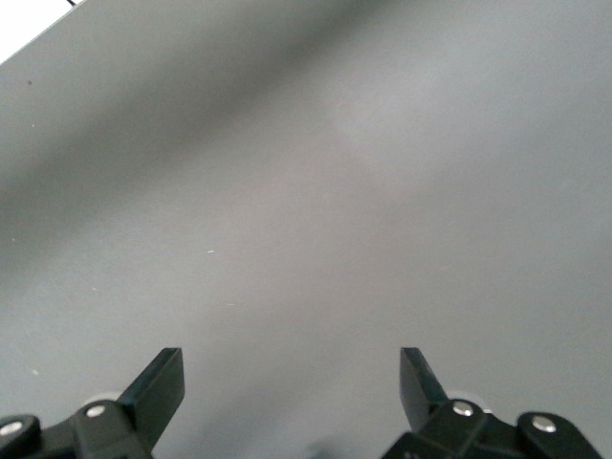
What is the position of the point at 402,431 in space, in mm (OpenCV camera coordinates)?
(123, 263, 481)

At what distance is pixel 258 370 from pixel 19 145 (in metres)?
0.383

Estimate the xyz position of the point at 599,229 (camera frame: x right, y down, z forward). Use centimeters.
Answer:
(37.6, -0.3, 47.4)

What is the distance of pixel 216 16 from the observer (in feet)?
1.373

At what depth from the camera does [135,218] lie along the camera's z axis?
0.434m

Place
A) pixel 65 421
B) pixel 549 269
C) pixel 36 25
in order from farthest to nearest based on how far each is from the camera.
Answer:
pixel 549 269, pixel 36 25, pixel 65 421

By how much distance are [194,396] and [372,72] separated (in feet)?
1.484

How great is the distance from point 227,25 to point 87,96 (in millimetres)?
178

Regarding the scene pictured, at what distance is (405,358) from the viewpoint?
0.139 meters

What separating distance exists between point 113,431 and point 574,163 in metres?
0.552

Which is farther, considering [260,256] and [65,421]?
[260,256]

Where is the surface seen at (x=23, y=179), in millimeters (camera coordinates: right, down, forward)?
(-328, -60, 421)

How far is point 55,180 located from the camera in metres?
0.424

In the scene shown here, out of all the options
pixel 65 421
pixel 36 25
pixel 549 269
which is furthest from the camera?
pixel 549 269

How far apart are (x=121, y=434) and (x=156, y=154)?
38.9 centimetres

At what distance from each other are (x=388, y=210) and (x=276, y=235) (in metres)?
0.140

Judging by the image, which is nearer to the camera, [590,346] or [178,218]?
[178,218]

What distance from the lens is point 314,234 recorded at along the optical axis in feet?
1.478

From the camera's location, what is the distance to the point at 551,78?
1.480 feet

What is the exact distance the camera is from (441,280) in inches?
18.39

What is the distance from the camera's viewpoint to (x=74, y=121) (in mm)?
419

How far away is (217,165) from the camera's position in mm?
435

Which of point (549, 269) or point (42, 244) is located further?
point (549, 269)
